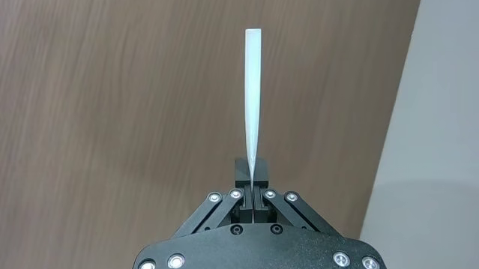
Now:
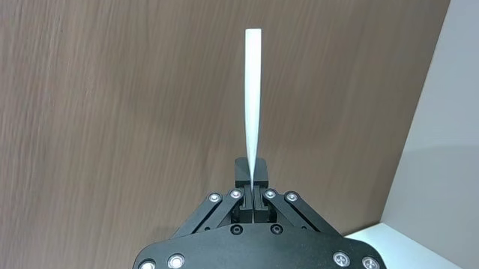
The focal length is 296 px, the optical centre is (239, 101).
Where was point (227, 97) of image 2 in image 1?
[197, 143]
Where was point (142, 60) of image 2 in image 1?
[116, 114]
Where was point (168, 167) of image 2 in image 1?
[139, 213]
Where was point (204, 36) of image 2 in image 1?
[175, 89]
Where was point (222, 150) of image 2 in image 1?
[193, 194]
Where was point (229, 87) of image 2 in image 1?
[199, 134]
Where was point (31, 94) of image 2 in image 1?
[6, 150]
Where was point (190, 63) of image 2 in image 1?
[162, 114]
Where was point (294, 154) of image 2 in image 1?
hidden
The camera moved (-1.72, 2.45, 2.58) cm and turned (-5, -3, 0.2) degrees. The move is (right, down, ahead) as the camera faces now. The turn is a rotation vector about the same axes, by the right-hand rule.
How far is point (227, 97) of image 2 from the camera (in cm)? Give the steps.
Same point in image 1: (197, 143)
Lens distortion: small
Corrected for the turn = (197, 143) rotated by (5, 3, -0.2) degrees = (213, 117)
Parallax in y = 117 - 97 = 20 px
Pixels from centre = 117 - 101 = 16 px
Depth = (focal length * move down - pixels from centre * move ahead) / parallax = (296 * 2.45 - 16 * 2.58) / 20 = (725.2 - 41.28) / 20 = 683.92 / 20 = 34.2 cm
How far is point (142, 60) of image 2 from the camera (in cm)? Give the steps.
Same point in image 1: (116, 114)
Lens distortion: small
Corrected for the turn = (116, 114) rotated by (5, 3, -0.2) degrees = (134, 89)
Parallax in y = 89 - 60 = 29 px
Pixels from centre = 89 - 101 = -12 px
Depth = (focal length * move down - pixels from centre * move ahead) / parallax = (296 * 2.45 - (-12) * 2.58) / 29 = (725.2 - (-30.96)) / 29 = 756.16 / 29 = 26.1 cm
